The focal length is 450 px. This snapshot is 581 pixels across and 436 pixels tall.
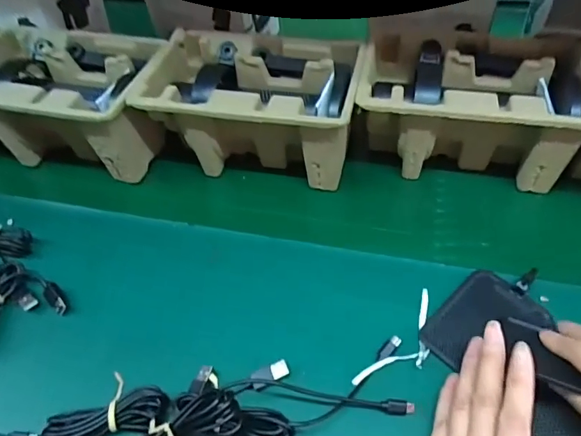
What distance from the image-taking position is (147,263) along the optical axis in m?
0.444

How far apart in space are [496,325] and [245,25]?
1.647 feet

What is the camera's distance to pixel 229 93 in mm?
450

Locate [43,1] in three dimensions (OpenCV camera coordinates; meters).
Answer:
(-0.305, -0.268, 0.574)

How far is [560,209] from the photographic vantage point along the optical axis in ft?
1.534

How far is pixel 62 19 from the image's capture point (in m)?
0.597

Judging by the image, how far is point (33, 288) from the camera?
434mm

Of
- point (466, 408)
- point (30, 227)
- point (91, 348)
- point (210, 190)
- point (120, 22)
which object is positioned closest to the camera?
point (466, 408)

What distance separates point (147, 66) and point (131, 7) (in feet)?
1.458

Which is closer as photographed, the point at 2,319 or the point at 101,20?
the point at 2,319

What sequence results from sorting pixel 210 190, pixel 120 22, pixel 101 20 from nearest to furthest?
pixel 210 190 < pixel 101 20 < pixel 120 22

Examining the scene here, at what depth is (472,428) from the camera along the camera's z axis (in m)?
0.291

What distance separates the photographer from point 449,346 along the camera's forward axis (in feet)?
1.211

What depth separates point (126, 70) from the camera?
50.7cm

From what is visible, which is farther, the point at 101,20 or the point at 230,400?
the point at 101,20

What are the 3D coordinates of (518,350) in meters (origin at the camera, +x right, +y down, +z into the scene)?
(0.152, 0.089, 0.292)

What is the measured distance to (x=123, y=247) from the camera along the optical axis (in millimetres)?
449

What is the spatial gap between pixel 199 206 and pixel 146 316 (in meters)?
0.171

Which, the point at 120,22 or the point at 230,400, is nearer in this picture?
the point at 230,400

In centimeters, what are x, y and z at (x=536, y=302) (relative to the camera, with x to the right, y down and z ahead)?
(21.8, 7.5, 38.5)

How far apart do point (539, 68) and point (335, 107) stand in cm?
21.9

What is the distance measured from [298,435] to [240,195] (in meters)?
0.303

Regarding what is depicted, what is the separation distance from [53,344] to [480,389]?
0.364 m
